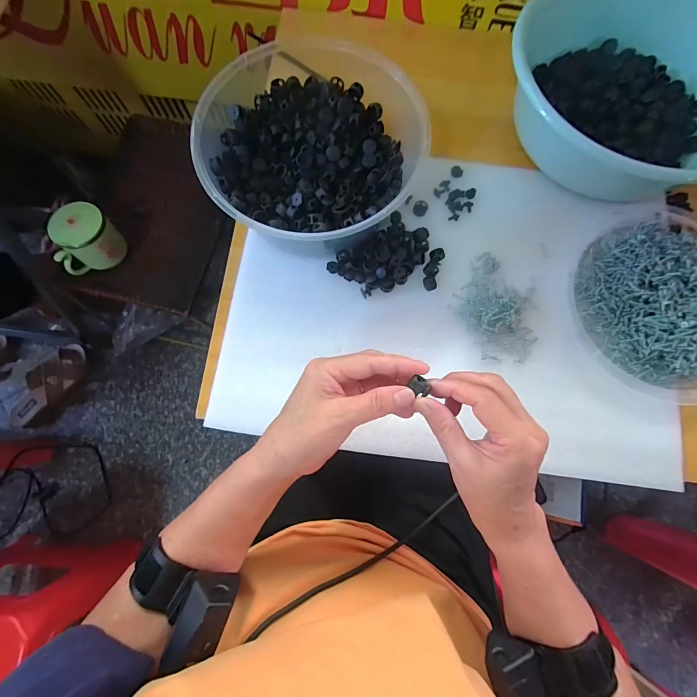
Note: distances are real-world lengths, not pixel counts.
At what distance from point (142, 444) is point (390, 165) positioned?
3.061 feet

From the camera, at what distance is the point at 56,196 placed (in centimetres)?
102.1

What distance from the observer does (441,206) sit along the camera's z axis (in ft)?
1.468

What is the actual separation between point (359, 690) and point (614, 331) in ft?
1.407

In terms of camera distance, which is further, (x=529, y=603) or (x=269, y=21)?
(x=269, y=21)

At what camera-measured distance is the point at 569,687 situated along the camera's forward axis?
0.260 meters

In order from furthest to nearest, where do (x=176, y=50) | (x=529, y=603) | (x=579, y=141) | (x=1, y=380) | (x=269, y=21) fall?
(x=1, y=380) > (x=176, y=50) > (x=269, y=21) > (x=579, y=141) > (x=529, y=603)

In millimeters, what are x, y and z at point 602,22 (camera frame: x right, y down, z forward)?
(341, -438, 460)

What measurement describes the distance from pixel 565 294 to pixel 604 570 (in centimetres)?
76.6

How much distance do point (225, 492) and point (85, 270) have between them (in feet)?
1.917

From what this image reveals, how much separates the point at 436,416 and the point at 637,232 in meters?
0.390

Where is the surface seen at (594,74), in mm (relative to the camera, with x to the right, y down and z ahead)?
(321, -357, 447)

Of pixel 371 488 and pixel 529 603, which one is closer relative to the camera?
pixel 529 603

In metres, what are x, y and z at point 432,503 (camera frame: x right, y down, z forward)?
(0.098, 0.180, 0.397)

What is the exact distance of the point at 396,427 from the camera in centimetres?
39.3

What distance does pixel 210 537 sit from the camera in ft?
0.867

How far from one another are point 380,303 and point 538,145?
27.6 cm

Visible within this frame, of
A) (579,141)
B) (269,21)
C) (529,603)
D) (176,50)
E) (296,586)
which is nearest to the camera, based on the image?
(529,603)

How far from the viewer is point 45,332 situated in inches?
42.04

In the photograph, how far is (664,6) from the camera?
0.411m

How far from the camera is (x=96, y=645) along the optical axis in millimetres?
234

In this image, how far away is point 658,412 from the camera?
1.257 feet

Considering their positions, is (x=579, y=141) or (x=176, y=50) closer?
(x=579, y=141)
